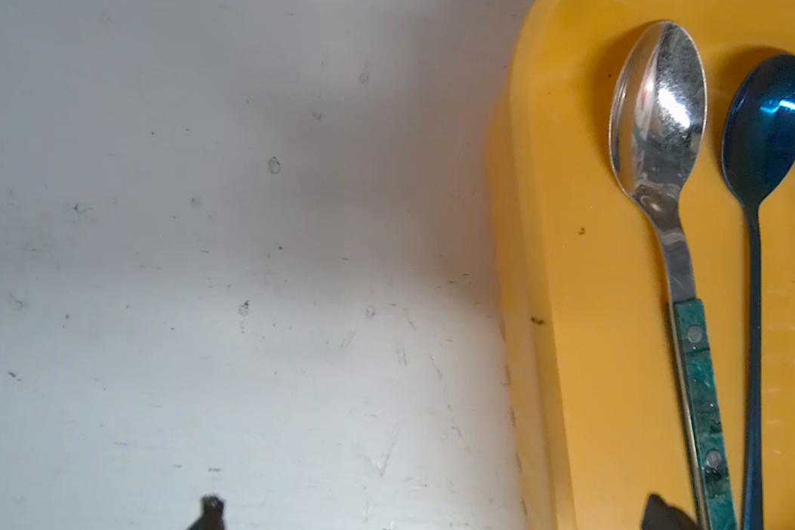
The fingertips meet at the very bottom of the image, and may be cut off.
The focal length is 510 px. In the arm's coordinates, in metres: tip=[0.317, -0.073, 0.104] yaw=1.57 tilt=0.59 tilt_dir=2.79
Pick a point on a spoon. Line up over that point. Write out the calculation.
Spoon: pixel (775, 100)
Where the gripper would land: (378, 408)
Offset right in the image ~ 0.153 m
Offset up in the image ~ 0.109 m
Image right, in the arm's axes = (cos(yaw), sin(yaw)) = (cos(1.57), sin(1.57)) = (0.001, 1.000)
Image up, in the arm's axes = (-sin(yaw), cos(yaw)) = (-1.000, 0.001)
Move = offset right * image right + offset up * image up = 0.153 * (0.001, 1.000) + 0.109 * (-1.000, 0.001) = (-0.109, 0.153) m
Target = tip + move = (0.317, -0.073) + (-0.109, 0.153) = (0.208, 0.080) m
Length of the move = sqrt((-0.109)**2 + 0.153**2) = 0.188 m
Lined up before moving (within 0.02 m)? 0.188 >= 0.02, so no
